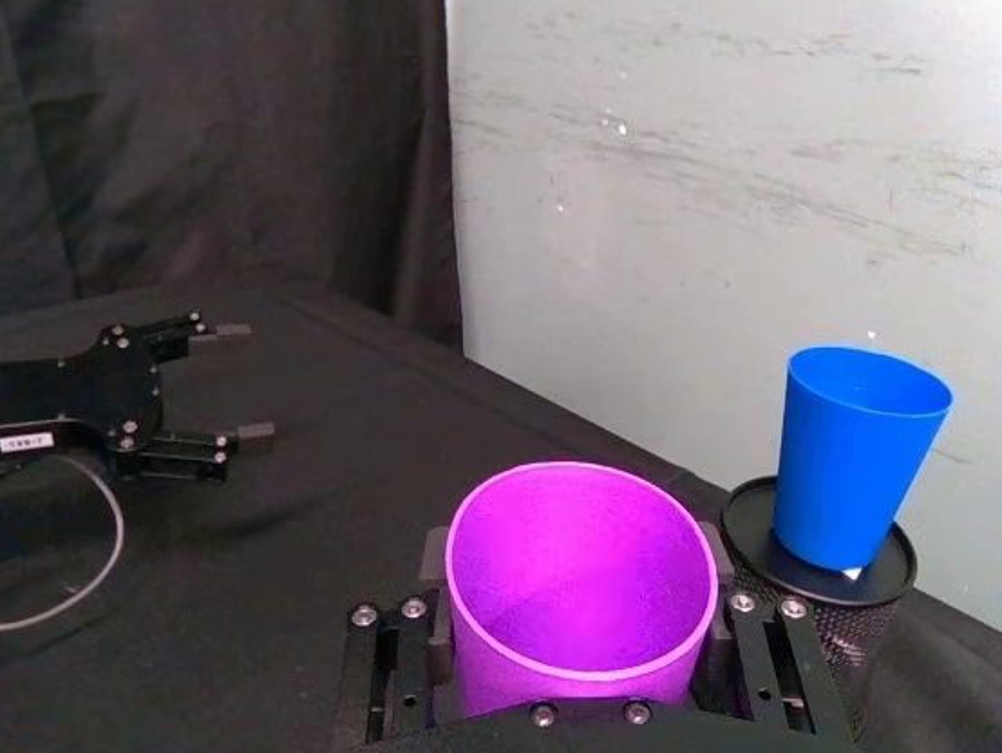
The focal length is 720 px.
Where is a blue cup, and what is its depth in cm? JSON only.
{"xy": [865, 413], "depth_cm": 26.5}
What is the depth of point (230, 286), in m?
0.796
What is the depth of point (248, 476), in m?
0.489
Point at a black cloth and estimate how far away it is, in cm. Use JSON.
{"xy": [205, 648], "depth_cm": 35.9}
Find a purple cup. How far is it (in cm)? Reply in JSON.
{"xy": [583, 580], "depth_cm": 16.7}
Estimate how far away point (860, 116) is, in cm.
63.1
